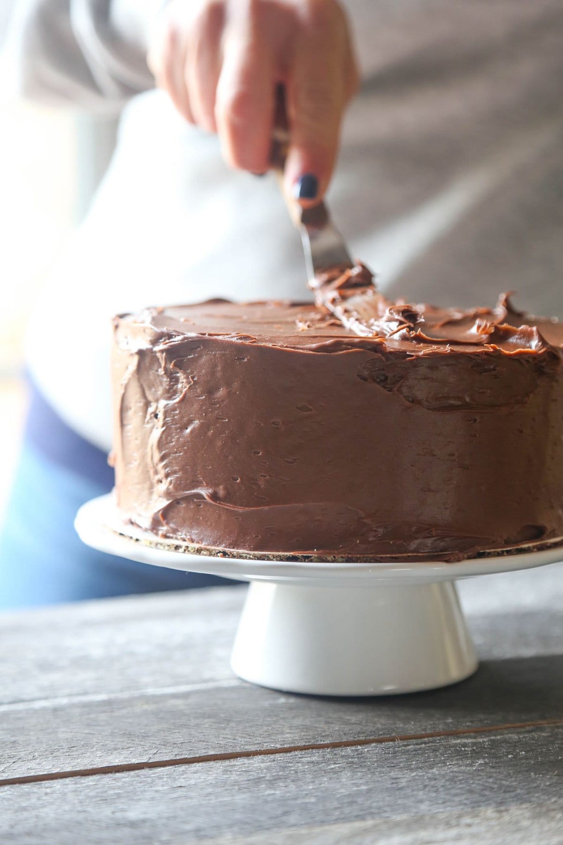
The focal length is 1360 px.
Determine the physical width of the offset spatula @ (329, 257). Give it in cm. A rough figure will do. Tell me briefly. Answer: That'd be about 2 centimetres.
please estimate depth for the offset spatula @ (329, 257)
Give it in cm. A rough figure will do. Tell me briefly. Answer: Its depth is about 70 centimetres.
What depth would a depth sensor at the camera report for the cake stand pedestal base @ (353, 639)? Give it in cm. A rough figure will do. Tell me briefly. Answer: Roughly 61 centimetres.
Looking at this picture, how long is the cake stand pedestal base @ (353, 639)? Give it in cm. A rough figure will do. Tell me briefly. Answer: Somewhere around 10 centimetres.
